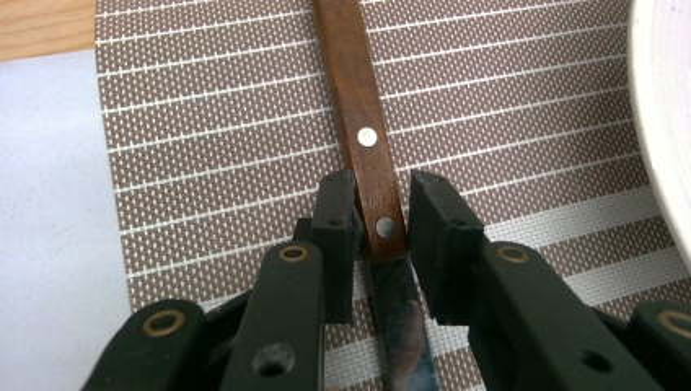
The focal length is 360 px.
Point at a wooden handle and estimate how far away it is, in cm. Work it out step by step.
Pixel: (370, 168)
Edge pixels: (339, 133), (383, 124)
Span in the image = √((383 - 339)² + (133 - 124)²) = 45 px
Actual span ≈ 1.2 cm
Depth = focal length × actual span / span in the image = 360 × 1.2 / 45 = 9.6 cm
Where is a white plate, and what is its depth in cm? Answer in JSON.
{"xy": [660, 17], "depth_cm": 10.1}
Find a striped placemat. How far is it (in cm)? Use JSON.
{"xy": [499, 70], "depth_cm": 12.9}
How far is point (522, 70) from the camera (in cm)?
13.0
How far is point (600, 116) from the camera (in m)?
0.130
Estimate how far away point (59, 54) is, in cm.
11.4
